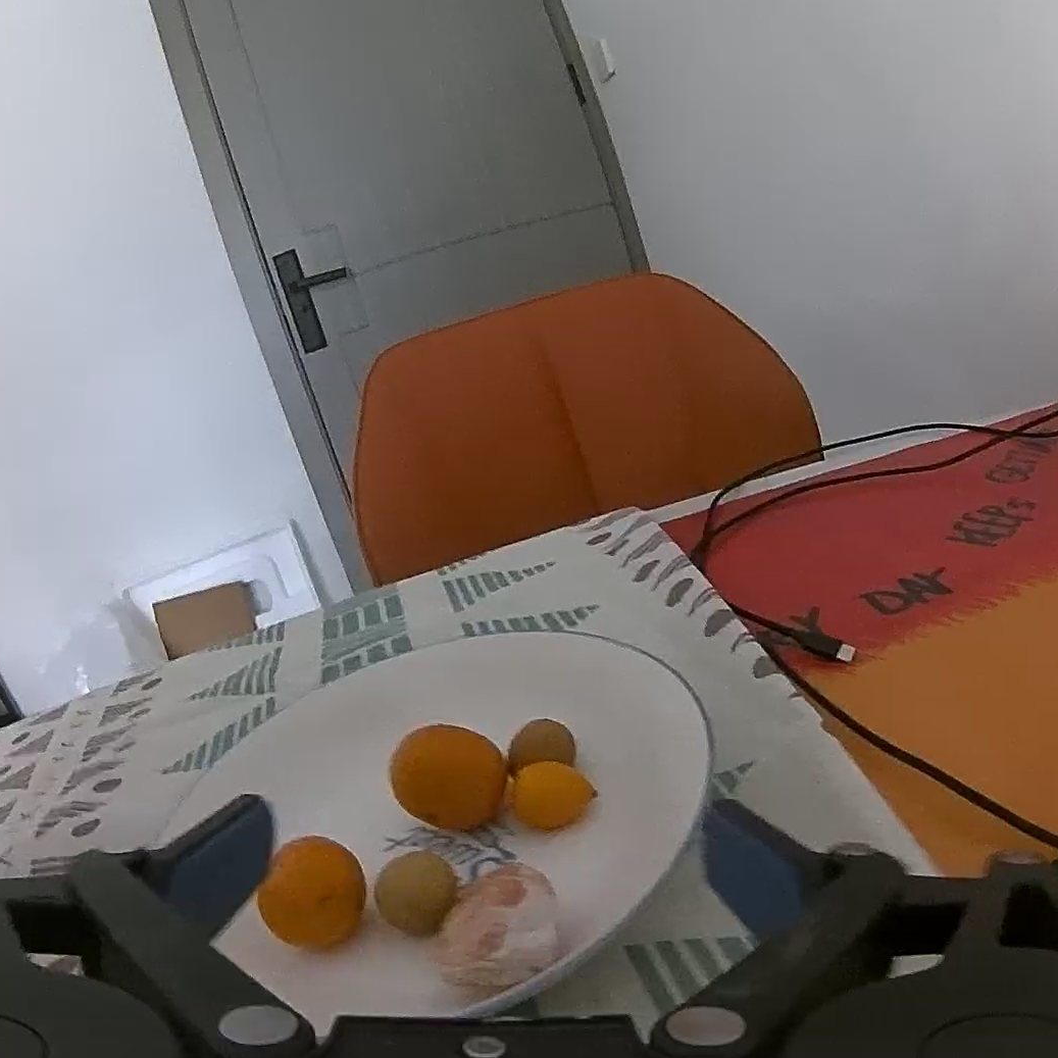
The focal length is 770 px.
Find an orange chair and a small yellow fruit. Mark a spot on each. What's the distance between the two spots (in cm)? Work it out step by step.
Orange chair: at (573, 407), depth ≈ 78.0 cm
Small yellow fruit: at (548, 794), depth ≈ 25.8 cm
Difference across the image ≈ 29.7 cm
Depth difference = 78.0 - 25.8 = 52.2 cm
Total distance = √(difference across the image² + depth difference²) = √(29.7² + 52.2²) = 60.1 cm
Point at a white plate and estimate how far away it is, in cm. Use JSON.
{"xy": [666, 726], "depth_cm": 25.3}
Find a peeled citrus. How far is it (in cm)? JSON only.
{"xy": [498, 924], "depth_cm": 18.3}
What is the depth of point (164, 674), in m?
0.53
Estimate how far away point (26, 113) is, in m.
1.24
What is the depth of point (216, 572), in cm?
171.7
